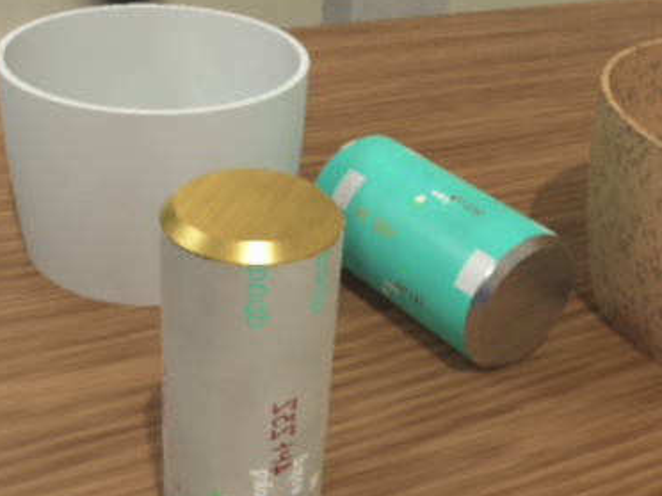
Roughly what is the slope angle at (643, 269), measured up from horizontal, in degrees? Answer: 81
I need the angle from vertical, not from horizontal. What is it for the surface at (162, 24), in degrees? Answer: 0
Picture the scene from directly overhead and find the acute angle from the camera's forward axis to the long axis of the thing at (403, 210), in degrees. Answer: 39
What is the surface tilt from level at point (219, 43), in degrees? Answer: 89
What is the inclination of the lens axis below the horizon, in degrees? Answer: 30
